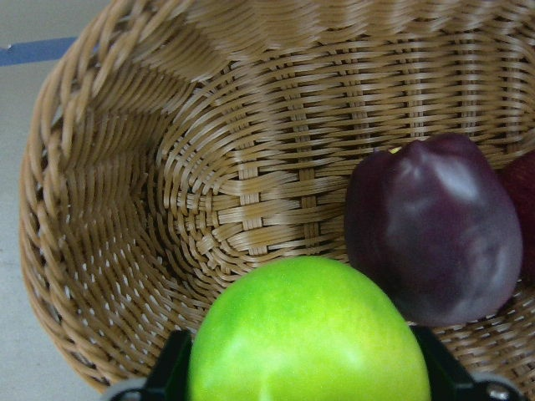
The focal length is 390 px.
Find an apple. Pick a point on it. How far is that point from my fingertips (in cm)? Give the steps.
Where the fingertips would meet: pixel (297, 340), depth ≈ 16.0 cm
Apple: pixel (303, 329), depth ≈ 12.2 cm
Forward = object depth - fingertip depth = 12.2 - 16.0 = -3.8 cm
Right of the fingertips ≈ -0.1 cm
Down from the fingertips ≈ -1.7 cm
Straight-line distance = √(forward² + right² + down²) = √((-3.8)² + (-0.1)² + (-1.7)²) = 4.2 cm
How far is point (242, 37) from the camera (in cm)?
18.3
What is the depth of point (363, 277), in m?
0.14
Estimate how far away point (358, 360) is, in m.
0.12
